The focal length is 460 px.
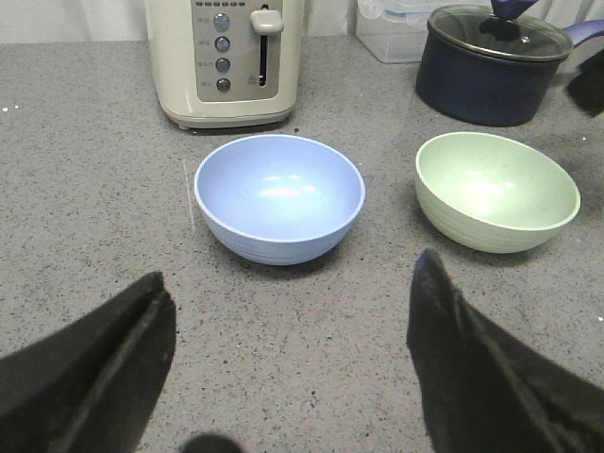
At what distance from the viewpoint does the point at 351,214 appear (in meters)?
0.359

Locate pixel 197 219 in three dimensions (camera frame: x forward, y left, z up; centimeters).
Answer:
(40.4, 9.1, -1.0)

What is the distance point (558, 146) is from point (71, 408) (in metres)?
0.585

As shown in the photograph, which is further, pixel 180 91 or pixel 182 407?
pixel 180 91

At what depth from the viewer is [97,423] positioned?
0.075 metres

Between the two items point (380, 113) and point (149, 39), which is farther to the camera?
point (380, 113)

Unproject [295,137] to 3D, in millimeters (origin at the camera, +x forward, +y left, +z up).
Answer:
(411, 6, 62)

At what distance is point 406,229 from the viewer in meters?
0.416

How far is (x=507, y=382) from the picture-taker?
0.074 metres

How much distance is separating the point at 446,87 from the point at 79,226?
0.425m

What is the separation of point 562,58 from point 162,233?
1.518 ft

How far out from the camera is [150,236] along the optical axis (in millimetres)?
383

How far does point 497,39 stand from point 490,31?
21 millimetres

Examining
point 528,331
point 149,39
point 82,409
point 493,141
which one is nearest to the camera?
point 82,409

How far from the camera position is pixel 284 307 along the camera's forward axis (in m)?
0.341

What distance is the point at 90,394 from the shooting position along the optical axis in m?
0.071

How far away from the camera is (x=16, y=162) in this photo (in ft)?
1.445
